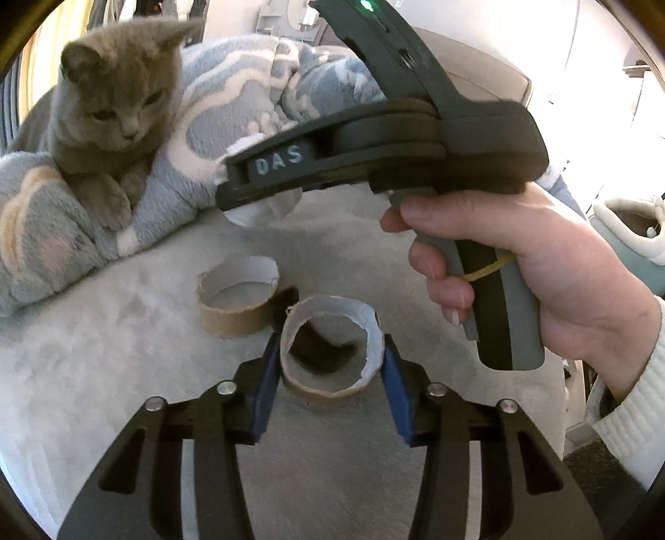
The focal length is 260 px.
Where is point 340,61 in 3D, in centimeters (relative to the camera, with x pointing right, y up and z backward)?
(1.1, 24.6, -21.8)

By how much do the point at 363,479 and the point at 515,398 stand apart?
0.414ft

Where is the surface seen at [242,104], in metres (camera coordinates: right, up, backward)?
(-0.078, 0.152, -0.179)

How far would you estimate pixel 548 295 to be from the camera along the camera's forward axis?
0.239 ft

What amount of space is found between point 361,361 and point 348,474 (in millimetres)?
61

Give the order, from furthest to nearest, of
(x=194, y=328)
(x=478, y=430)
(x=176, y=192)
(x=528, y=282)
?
(x=176, y=192) → (x=194, y=328) → (x=528, y=282) → (x=478, y=430)

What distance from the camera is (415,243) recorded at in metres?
0.114

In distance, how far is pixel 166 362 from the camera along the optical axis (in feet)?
0.350

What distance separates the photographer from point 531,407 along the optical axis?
0.126m

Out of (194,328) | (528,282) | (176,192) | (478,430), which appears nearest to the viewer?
(478,430)

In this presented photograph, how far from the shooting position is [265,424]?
75mm

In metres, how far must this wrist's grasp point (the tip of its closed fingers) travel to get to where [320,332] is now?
0.012

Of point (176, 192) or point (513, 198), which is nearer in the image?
point (513, 198)

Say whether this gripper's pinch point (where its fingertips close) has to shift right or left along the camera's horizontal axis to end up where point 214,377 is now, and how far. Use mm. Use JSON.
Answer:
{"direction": "left", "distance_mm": 57}

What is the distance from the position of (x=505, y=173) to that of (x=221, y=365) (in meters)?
0.148

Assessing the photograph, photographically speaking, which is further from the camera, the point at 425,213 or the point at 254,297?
the point at 254,297

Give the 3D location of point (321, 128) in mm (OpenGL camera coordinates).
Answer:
(-3, 44, -68)

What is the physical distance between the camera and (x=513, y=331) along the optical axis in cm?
9.9

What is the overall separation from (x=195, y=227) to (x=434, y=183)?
18.2 cm

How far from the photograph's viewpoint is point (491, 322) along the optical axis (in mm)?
105

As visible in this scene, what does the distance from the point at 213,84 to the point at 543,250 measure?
0.268m

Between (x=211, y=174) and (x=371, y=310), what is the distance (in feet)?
0.492

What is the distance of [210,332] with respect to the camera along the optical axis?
12.6 cm

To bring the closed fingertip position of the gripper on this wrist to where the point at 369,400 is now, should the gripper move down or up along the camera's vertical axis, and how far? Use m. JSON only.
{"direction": "down", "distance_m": 0.028}

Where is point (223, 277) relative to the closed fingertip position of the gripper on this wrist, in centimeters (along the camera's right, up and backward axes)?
(-6.6, 3.4, -1.7)

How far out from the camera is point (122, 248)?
140mm
